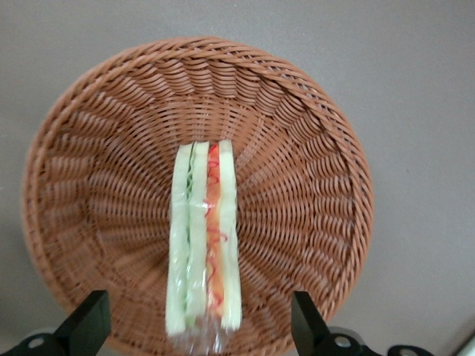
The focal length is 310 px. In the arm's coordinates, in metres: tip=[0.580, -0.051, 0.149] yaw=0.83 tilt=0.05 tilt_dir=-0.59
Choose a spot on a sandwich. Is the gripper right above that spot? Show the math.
Sandwich: pixel (205, 240)
Spot straight below the gripper: (207, 252)
Error right in the picture: about -0.002 m
Error up in the picture: about 0.008 m
Picture right, in the arm's axes = (cos(yaw), sin(yaw)) = (cos(0.83), sin(0.83)) = (0.675, 0.738)
Picture up, in the arm's axes = (-sin(yaw), cos(yaw)) = (-0.738, 0.675)
Move = error right * picture right + error up * picture up = -0.002 * (0.675, 0.738) + 0.008 * (-0.738, 0.675) = (-0.007, 0.004) m
Goal = tip + move = (0.580, -0.051) + (-0.007, 0.004) = (0.573, -0.047) m
Distance to move = sqrt((-0.007)^2 + 0.004^2) = 0.008 m
Lined up (within 0.02 m)? 0.008 < 0.02, so yes
